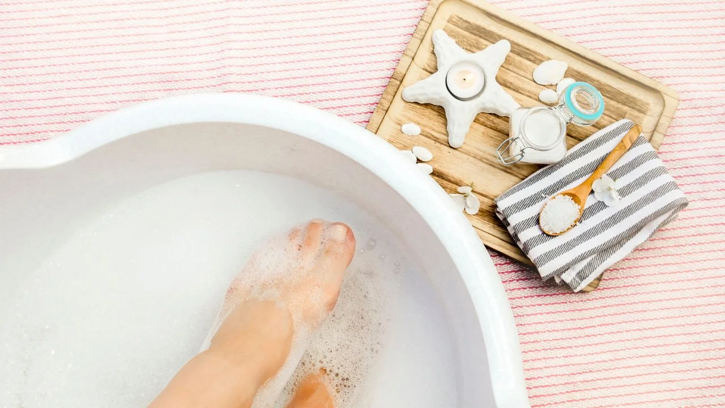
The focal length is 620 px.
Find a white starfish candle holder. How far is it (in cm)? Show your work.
Location: (463, 85)
Opposite edges: (444, 110), (501, 40)
Size in the image = √((501 − 444)² + (110 − 40)²) = 90 px
Physical size ≈ 9.4 cm
Depth = focal length × physical size / size in the image = 620 × 9.4 / 90 = 64.8 cm
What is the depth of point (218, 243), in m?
0.704
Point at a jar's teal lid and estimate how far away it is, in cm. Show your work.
Location: (575, 106)
Opposite edges: (567, 86), (600, 117)
Size in the image = √((600 − 567)² + (117 − 86)²) = 45 px
Physical size ≈ 4.6 cm
Depth = focal length × physical size / size in the image = 620 × 4.6 / 45 = 63.4 cm
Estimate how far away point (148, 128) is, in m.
0.542
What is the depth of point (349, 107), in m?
0.699
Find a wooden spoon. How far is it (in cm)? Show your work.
Location: (595, 175)
Opposite edges: (544, 232), (640, 126)
Size in the image = √((640 − 544)² + (232 − 126)²) = 143 px
Physical size ≈ 14.6 cm
Depth = focal length × physical size / size in the image = 620 × 14.6 / 143 = 63.3 cm
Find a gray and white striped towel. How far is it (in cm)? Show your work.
Location: (597, 217)
Opposite edges: (519, 245), (665, 170)
Size in the image = √((665 − 519)² + (245 − 170)²) = 164 px
Physical size ≈ 17.0 cm
Depth = focal length × physical size / size in the image = 620 × 17.0 / 164 = 64.3 cm
